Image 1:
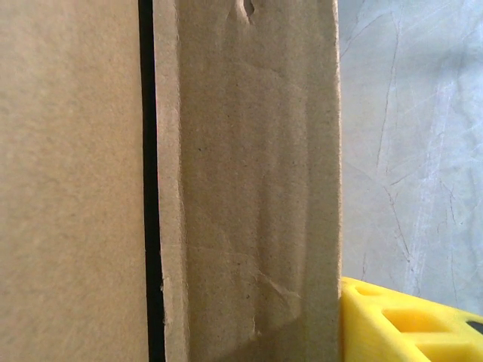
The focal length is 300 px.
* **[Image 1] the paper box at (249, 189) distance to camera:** 7.4 cm
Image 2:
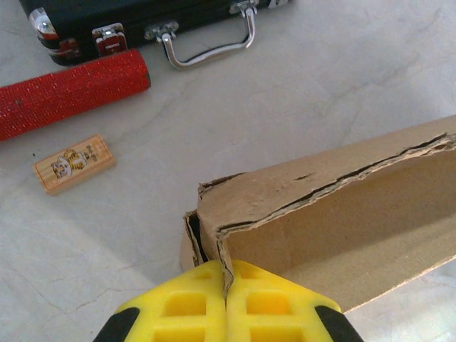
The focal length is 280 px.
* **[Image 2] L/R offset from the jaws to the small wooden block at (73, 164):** Left 12.7 cm
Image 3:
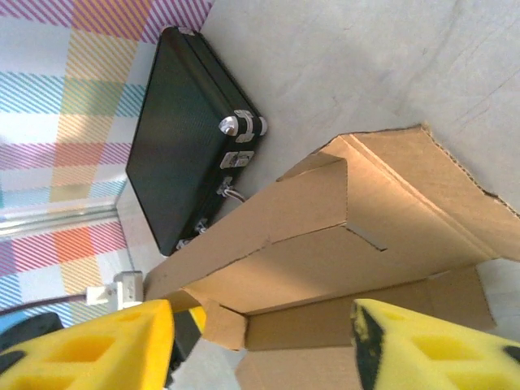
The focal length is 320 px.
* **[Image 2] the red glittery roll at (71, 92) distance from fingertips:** 21.0 cm
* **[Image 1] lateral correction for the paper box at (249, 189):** Right 0.2 cm
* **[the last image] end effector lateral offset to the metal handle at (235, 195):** Left 3.1 cm
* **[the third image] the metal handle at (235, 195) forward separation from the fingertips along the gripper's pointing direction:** 31.0 cm
